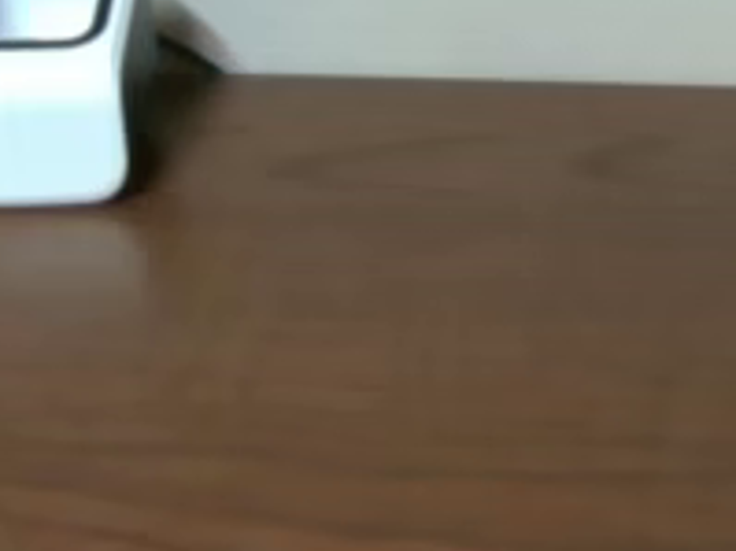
point <397, 297> distance to camera - 44 centimeters
point <623, 471> distance from lens - 36 centimeters
point <242, 367> z distance from camera - 41 centimeters
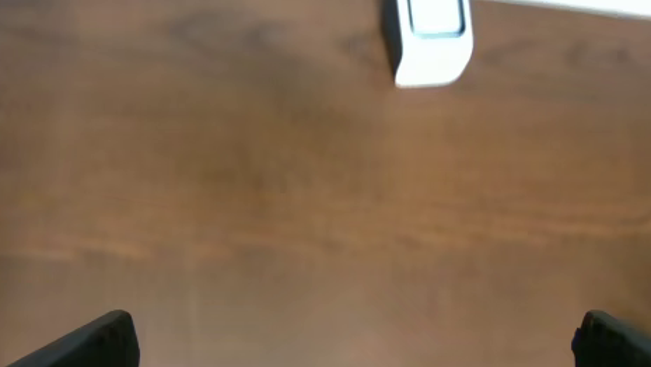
point <634, 100> distance to camera - 62 centimeters
point <329, 290> distance from lens - 46 centimeters
point <88, 359> z distance from camera - 8 centimeters
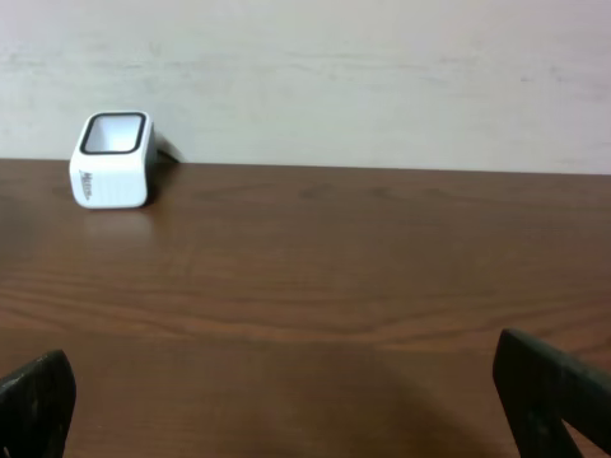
point <348, 130> distance to camera - 58 centimeters
point <424, 200> distance from lens - 53 centimeters
point <1, 234> z distance from camera - 43 centimeters
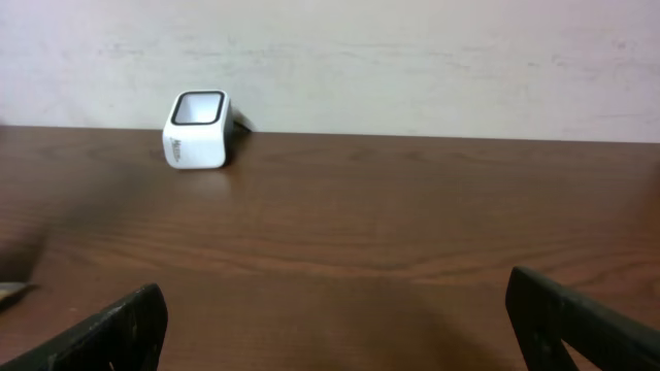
point <228, 40> distance to camera - 54 centimeters
point <530, 24> distance from lens - 49 centimeters
point <468, 140> z distance from camera - 58 centimeters
